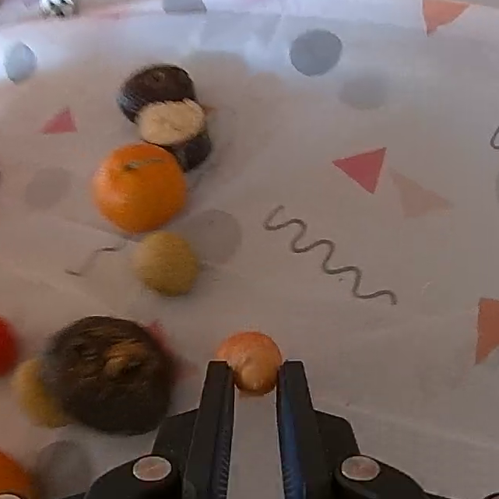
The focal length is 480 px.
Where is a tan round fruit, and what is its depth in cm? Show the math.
Location: (167, 263)
Opposite edges: (136, 250), (197, 277)
Apparent size = sqrt((197 - 136)^2 + (277 - 250)^2) = 67 px
Physical size: about 2.8 cm
Distance = focal length * physical size / apparent size = 480 * 2.8 / 67 = 20.1 cm
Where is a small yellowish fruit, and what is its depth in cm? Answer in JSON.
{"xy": [35, 394], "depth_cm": 16.5}
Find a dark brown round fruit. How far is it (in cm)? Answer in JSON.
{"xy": [109, 384], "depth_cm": 15.5}
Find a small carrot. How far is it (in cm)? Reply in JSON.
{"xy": [251, 360], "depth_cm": 13.0}
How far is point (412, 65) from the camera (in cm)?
24.2
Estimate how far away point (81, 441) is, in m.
0.17
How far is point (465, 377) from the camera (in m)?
0.16
